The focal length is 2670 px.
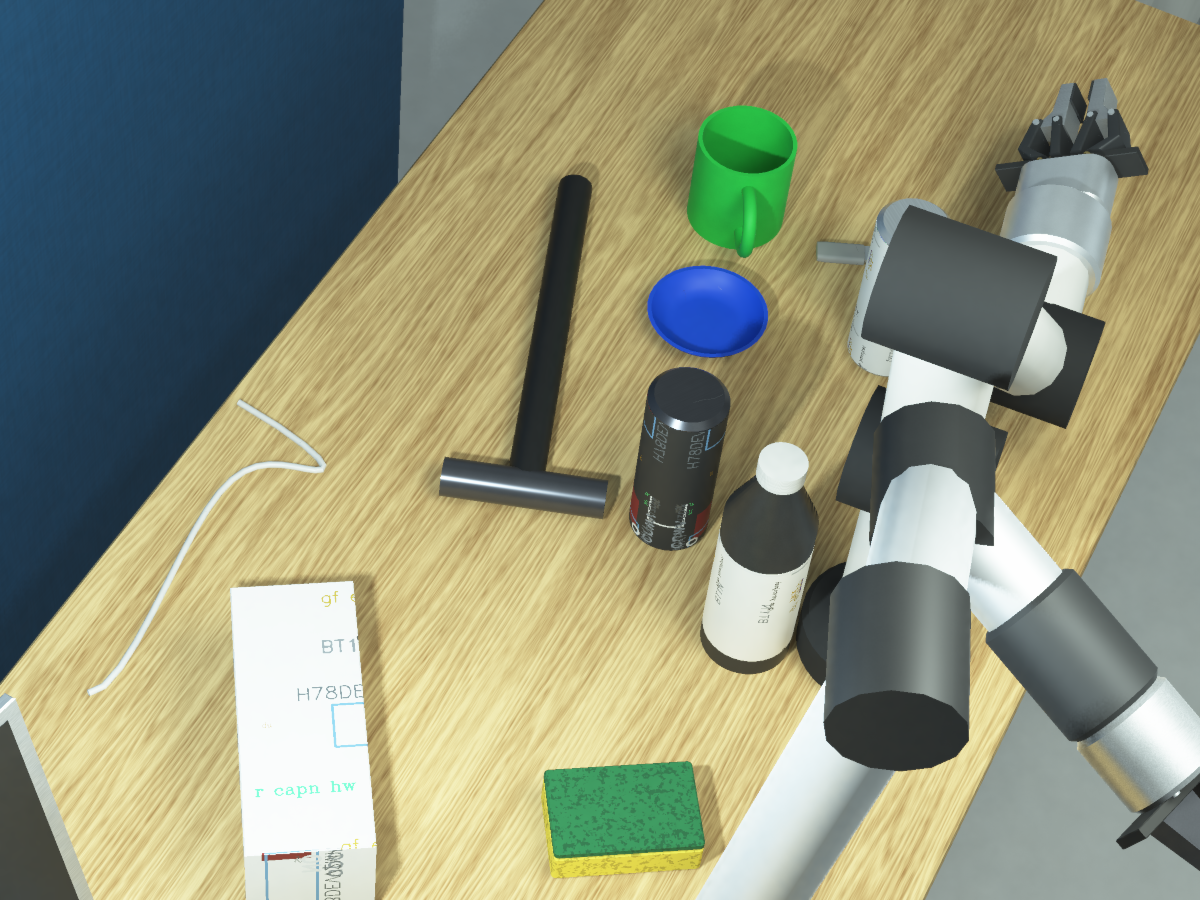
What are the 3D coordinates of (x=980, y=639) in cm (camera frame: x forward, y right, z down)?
(175.0, 24.9, 12.4)

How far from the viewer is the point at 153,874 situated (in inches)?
62.71

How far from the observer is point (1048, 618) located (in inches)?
50.83

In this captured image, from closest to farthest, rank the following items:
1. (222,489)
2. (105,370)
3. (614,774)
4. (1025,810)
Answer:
1. (614,774)
2. (222,489)
3. (105,370)
4. (1025,810)

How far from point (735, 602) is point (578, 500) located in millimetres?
156

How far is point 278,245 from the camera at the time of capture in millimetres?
2533

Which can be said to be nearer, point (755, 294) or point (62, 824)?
point (62, 824)

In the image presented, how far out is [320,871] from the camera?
154.3cm

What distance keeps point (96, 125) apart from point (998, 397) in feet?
2.523

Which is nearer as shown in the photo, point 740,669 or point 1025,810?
point 740,669

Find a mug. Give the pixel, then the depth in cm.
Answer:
(741, 177), 189.2 cm

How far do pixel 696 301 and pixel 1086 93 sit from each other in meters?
0.396

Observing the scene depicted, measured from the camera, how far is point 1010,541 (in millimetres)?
1302

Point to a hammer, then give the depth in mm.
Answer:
(540, 387), 1820 mm

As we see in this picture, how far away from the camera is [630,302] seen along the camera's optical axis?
1.909 meters

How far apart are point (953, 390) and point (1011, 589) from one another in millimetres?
167

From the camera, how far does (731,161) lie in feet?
6.480

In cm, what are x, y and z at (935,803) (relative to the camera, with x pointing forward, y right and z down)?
(166.9, 21.0, 22.1)

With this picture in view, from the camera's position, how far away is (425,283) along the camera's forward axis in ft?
6.247
